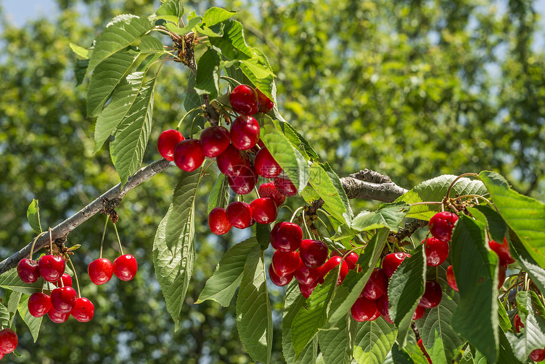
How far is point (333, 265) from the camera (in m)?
1.213
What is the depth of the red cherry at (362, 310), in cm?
117.7
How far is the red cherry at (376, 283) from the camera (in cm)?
116.4
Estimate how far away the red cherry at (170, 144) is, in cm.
120.3
